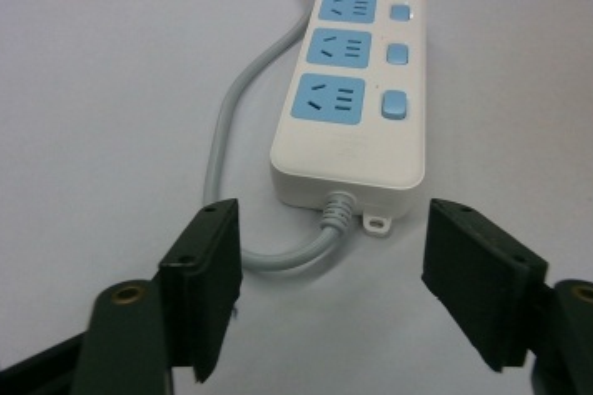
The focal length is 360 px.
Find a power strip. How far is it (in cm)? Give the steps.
Position in the image: (347, 149)
Endpoints: (281, 117), (424, 118)
Span in pixels = √((424 - 281)² + (118 - 117)²) = 143 px
Physical span ≈ 7.2 cm
Depth = focal length × physical span / span in pixels = 360 × 7.2 / 143 = 18.1 cm
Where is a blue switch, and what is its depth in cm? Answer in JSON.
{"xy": [393, 109], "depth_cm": 17.9}
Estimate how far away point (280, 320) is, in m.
0.154
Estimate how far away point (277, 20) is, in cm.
27.5
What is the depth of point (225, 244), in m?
0.085
